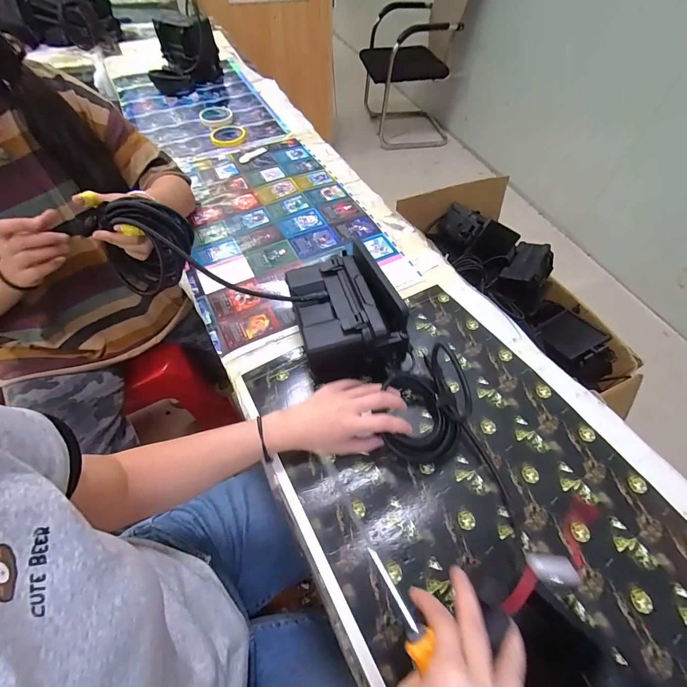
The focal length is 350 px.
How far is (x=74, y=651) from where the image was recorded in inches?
7.24

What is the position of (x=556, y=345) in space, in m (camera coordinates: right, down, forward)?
(0.575, 0.005, 0.948)

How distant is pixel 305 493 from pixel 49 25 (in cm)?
182.5

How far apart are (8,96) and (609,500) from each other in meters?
1.01

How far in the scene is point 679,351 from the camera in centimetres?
144.7

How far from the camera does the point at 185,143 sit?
35.20 inches

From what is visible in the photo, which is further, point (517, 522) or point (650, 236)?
point (650, 236)

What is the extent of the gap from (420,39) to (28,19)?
175.6 centimetres

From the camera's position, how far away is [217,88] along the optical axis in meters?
1.07

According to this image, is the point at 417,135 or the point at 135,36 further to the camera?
the point at 417,135

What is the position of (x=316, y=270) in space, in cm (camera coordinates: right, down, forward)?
(-3.8, -10.5, 51.1)

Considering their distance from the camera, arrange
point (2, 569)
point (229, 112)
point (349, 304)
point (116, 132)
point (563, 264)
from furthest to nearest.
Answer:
point (563, 264), point (229, 112), point (116, 132), point (349, 304), point (2, 569)

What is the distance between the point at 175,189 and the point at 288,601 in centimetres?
76.5

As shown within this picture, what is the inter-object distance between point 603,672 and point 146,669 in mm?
327

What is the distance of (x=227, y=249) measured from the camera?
2.221ft

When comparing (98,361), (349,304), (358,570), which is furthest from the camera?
(98,361)

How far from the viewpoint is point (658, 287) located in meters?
1.59

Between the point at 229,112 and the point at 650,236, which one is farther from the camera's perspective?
the point at 650,236

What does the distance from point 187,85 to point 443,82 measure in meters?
1.67

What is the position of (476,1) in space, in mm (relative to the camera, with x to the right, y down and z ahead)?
(668, -1723, 1772)

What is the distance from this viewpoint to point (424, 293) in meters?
0.62

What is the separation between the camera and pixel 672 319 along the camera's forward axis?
158.2 centimetres

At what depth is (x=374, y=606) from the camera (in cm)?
36.0
